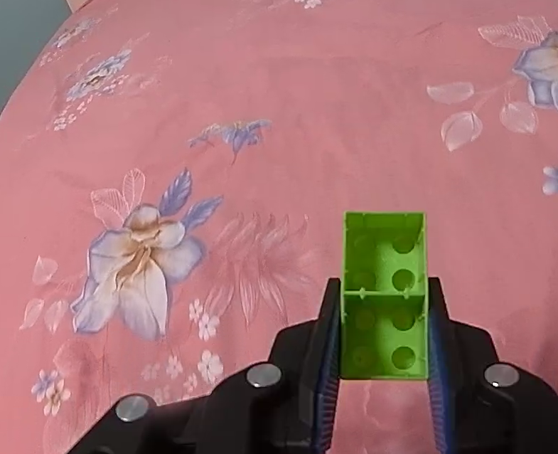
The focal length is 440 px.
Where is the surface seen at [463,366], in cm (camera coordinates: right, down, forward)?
(3.6, 3.0, 8.1)

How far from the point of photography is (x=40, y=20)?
192.7 cm

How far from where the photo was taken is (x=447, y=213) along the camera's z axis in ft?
1.253

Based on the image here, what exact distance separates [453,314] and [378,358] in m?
0.248

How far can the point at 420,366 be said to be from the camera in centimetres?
10.2

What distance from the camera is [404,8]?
2.129ft

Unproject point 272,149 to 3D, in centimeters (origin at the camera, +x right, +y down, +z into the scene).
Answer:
(-0.9, -9.5, 53.5)

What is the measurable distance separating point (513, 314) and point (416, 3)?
1.872 feet

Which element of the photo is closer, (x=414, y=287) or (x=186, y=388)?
(x=414, y=287)

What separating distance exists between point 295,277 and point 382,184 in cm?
13.3

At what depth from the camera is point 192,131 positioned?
24.88 inches

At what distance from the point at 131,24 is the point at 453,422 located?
140.4 centimetres

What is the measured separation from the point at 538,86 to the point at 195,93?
53.5 centimetres

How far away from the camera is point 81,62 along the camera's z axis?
118.4cm

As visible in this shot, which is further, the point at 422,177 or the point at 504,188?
the point at 422,177

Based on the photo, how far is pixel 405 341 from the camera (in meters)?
0.104

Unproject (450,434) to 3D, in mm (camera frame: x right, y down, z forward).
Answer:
(29, 39, 69)

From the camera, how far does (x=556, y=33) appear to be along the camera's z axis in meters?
0.465

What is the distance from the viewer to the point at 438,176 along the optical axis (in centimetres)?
41.3

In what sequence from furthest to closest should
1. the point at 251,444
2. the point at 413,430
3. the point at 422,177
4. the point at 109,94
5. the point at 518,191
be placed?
the point at 109,94 → the point at 422,177 → the point at 518,191 → the point at 413,430 → the point at 251,444

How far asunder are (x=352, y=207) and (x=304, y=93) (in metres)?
0.231

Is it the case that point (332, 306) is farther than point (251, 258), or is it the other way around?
point (251, 258)

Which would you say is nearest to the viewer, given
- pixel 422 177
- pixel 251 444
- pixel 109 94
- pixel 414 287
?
pixel 251 444
